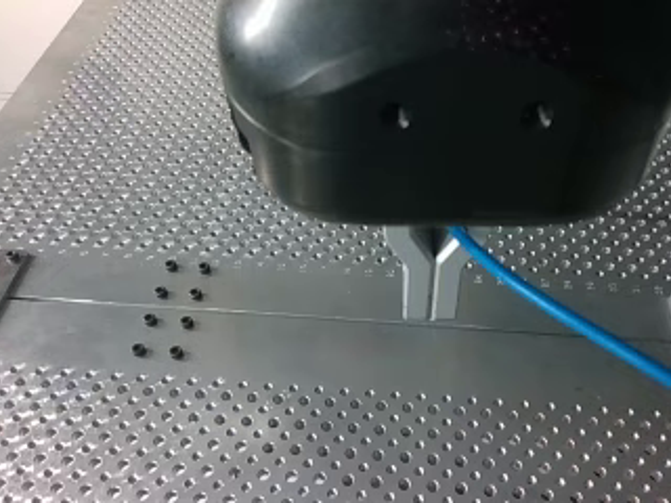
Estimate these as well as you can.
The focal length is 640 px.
Q1. From the camera, how far is the point at (x=95, y=28)?
A: 87.3 cm B: 349.4 cm C: 220.1 cm D: 138.6 cm
A1. A

Q2. If I'm looking through this camera, how far away is the point at (x=384, y=434)?
A: 183.0 cm B: 361.6 cm C: 46.9 cm D: 92.6 cm
A2. C

Q3. Tell me which of the point at (x=122, y=126) and the point at (x=84, y=426) sits nearer to the lens.
A: the point at (x=122, y=126) B: the point at (x=84, y=426)
A3. B

Q4. Depth reading at the point at (x=437, y=380)?
A: 49.8 cm B: 25.1 cm C: 6.3 cm D: 12.6 cm
A4. A

